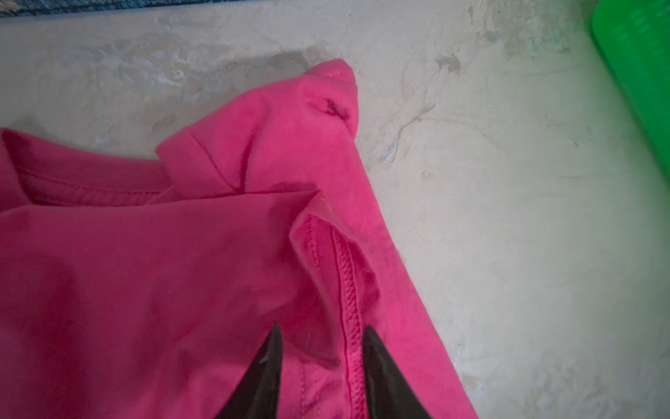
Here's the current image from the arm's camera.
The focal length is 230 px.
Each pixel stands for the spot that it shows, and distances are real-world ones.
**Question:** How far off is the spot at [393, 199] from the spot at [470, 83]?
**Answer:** 4.6 inches

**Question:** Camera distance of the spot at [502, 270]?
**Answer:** 6.4 inches

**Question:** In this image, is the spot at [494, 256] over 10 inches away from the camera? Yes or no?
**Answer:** No

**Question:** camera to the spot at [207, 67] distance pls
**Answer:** 5.6 inches

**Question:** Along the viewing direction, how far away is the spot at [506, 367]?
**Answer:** 5.9 inches

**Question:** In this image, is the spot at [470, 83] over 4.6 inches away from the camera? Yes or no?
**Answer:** Yes

